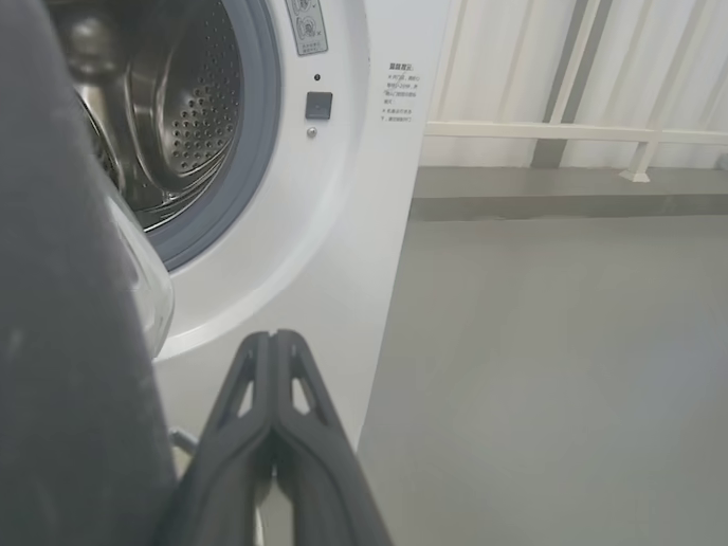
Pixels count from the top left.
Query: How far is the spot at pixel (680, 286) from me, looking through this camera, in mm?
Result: Close to 1290mm.
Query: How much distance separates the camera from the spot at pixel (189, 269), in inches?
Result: Depth: 18.4in.
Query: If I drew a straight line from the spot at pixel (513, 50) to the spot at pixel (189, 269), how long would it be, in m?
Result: I'd say 1.227m.
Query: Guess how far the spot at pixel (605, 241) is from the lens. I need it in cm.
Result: Roughly 145.9cm.
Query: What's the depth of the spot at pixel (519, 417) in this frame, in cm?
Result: It's 82.2cm away.
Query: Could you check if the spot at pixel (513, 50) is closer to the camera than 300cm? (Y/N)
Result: Y.
